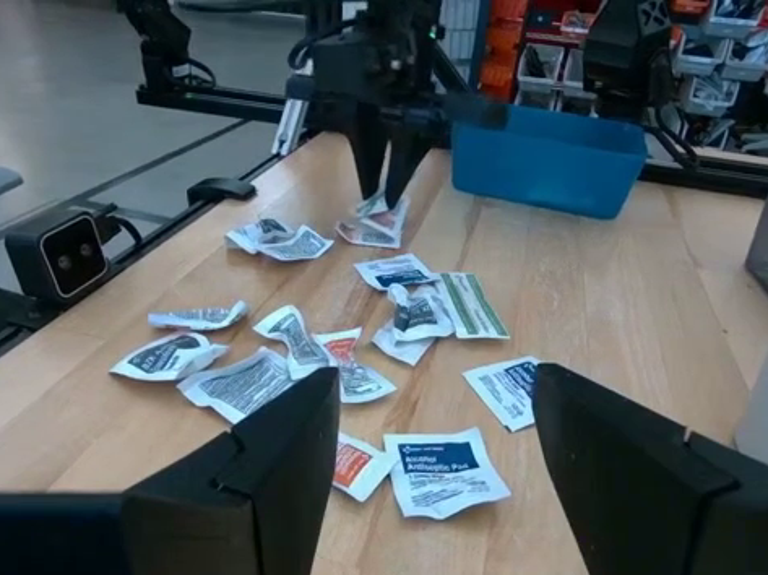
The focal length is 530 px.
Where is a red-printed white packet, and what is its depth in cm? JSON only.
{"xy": [366, 463], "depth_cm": 24.7}
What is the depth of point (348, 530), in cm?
22.0
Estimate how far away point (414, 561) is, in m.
0.210
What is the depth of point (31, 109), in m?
3.202
